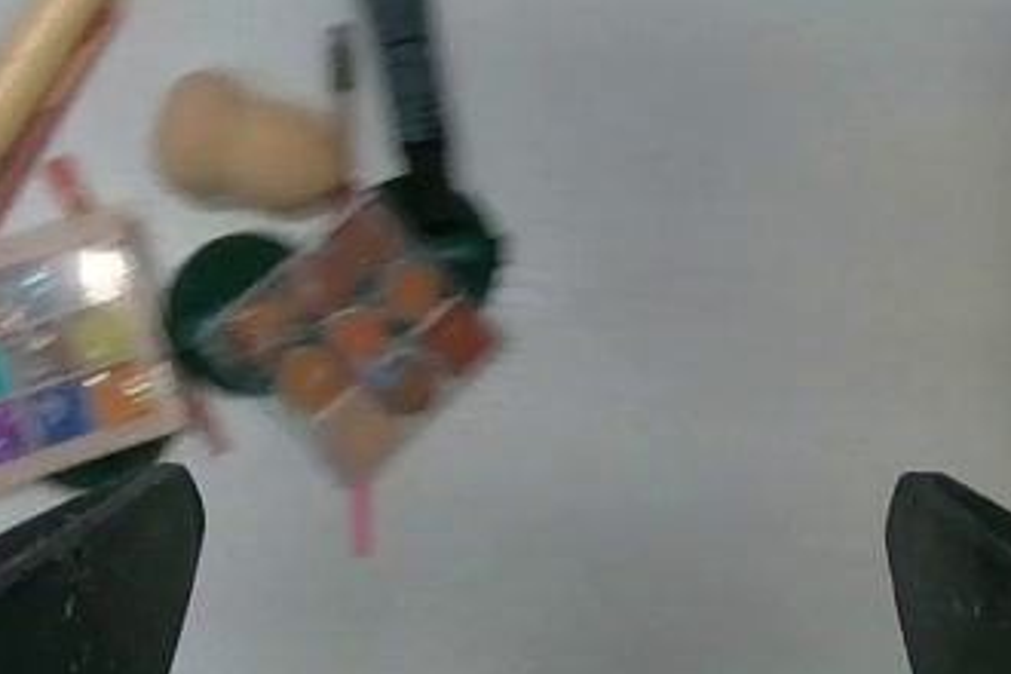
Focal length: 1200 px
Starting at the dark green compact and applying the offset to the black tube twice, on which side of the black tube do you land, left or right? right
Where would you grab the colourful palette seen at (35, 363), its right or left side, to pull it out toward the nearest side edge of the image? left
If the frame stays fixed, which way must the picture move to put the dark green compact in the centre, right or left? right
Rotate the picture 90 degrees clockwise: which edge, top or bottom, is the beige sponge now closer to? top
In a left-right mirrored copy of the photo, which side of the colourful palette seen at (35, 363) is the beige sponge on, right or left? left
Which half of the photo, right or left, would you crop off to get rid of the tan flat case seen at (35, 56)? left
